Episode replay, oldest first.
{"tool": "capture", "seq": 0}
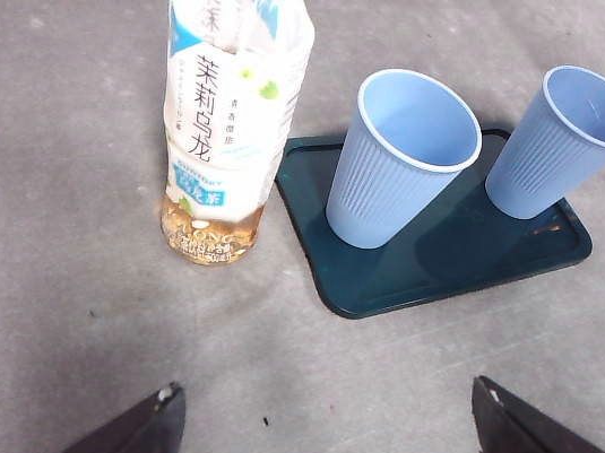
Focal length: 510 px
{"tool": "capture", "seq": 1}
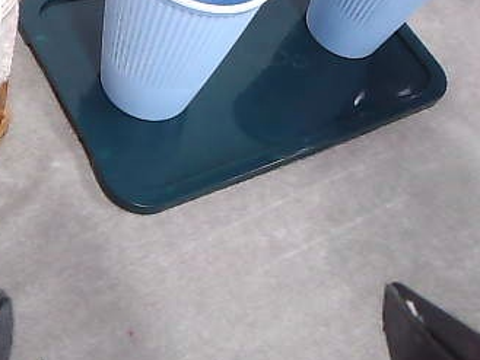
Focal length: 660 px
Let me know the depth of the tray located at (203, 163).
roughly 37.7 cm
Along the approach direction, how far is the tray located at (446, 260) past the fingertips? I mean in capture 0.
roughly 27.8 cm
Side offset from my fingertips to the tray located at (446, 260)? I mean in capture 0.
right 9.1 cm
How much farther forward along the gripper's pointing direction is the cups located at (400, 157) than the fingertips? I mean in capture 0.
roughly 19.3 cm
